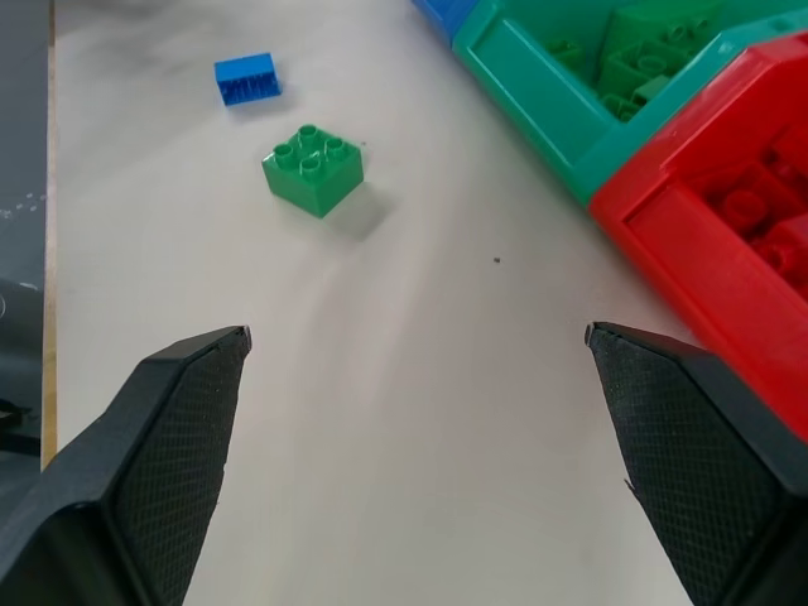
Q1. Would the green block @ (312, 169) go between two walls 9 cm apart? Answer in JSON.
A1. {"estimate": true}

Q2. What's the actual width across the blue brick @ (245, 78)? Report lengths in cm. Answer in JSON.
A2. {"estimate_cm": 3.0}

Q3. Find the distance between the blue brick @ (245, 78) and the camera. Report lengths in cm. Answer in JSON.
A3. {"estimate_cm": 26.9}

